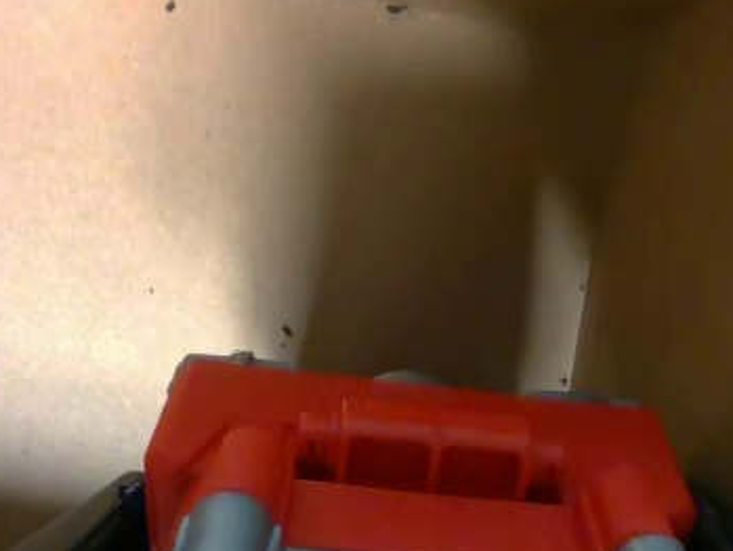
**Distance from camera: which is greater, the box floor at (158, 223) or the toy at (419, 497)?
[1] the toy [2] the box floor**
[2]

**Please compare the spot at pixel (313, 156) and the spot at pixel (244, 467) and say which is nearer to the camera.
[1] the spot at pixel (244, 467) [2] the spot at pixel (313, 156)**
[1]

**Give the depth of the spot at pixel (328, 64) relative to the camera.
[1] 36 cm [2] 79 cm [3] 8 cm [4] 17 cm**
[4]

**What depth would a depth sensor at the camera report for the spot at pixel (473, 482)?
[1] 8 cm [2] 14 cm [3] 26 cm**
[1]

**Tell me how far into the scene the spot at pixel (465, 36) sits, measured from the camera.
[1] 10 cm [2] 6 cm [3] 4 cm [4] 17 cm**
[4]

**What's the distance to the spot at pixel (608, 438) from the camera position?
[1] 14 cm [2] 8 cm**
[2]

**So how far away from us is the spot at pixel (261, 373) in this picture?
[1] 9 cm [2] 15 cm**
[1]

